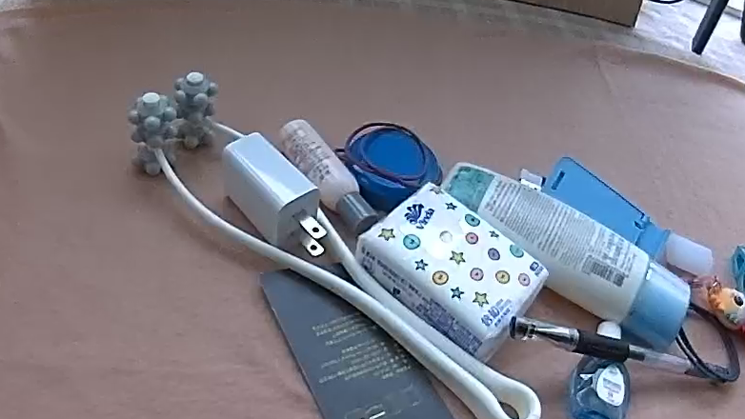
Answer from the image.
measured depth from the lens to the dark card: 25.1cm
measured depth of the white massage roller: 26.2cm
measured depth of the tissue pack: 25.6cm
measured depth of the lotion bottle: 27.3cm
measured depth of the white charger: 26.8cm
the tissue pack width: 7.5cm
